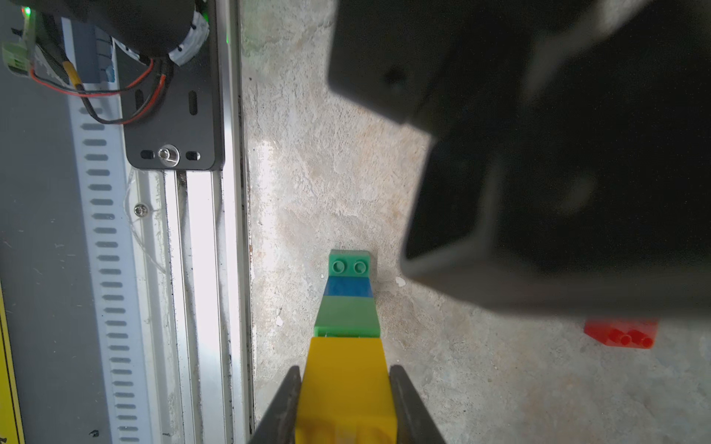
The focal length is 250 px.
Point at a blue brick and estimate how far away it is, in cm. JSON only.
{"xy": [341, 285], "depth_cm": 17.6}
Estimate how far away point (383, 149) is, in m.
0.20
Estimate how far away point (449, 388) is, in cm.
22.3
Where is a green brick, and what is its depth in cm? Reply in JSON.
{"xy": [349, 262], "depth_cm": 19.5}
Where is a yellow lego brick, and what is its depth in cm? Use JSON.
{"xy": [346, 407], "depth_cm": 7.6}
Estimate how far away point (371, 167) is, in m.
0.20
